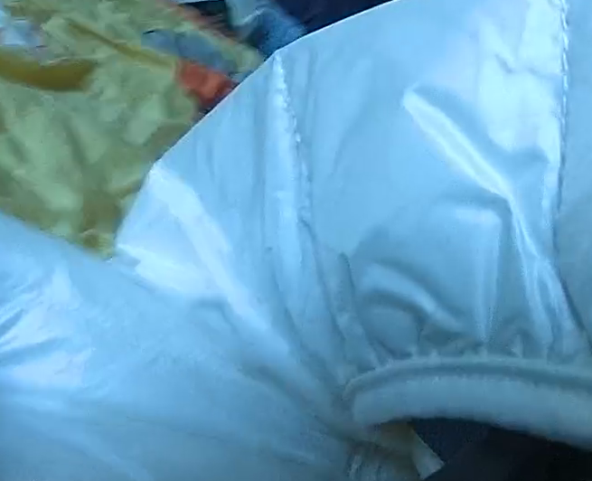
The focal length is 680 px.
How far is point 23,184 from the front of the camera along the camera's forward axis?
206 millimetres

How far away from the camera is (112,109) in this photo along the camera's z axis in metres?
0.29

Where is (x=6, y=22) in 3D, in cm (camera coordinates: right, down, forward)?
(-12.8, -9.7, 27.2)

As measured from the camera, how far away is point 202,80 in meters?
0.39

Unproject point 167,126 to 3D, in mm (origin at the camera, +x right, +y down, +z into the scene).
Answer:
(-60, -54, 311)

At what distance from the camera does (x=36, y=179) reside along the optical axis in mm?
213

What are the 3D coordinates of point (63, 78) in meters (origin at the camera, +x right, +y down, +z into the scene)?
(-0.100, -0.070, 0.277)

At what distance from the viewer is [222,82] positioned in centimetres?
41.1

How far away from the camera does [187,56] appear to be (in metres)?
0.41

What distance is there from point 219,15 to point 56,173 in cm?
38.2

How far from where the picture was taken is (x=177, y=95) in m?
0.35

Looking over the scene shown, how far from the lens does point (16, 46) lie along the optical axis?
0.26m

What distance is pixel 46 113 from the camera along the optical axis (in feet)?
0.80
